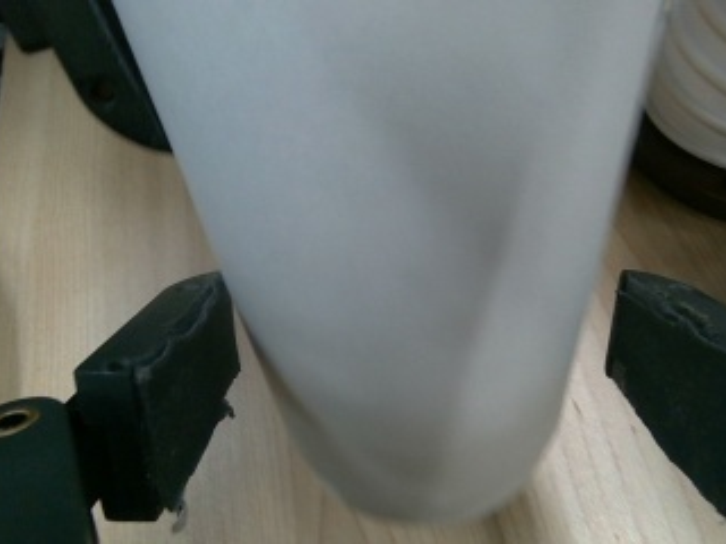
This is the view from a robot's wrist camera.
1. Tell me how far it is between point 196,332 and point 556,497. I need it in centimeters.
Best guess: 11.9cm.
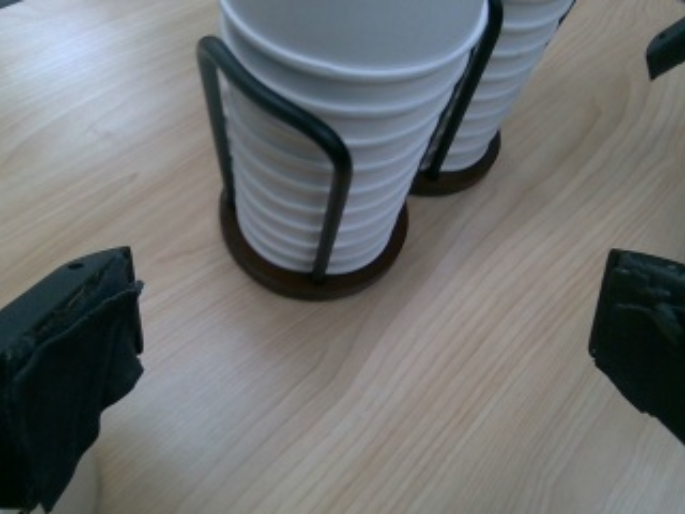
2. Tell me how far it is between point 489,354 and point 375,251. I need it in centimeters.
Best guess: 8.1cm.
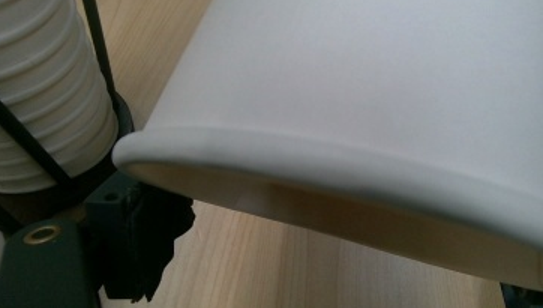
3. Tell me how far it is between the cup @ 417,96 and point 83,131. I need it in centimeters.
Best guess: 18.4cm.
